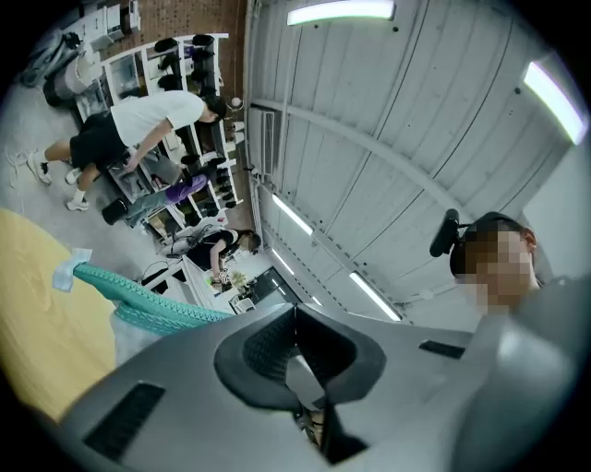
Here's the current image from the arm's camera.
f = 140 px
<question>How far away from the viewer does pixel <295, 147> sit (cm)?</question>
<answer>228.2</answer>
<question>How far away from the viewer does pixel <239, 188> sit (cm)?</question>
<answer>351.1</answer>
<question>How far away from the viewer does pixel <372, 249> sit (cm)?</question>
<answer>218.1</answer>
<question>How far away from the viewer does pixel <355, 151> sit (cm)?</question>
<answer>155.9</answer>
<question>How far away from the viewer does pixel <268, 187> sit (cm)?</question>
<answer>340.0</answer>
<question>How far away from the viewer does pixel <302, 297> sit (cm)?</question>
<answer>539.6</answer>
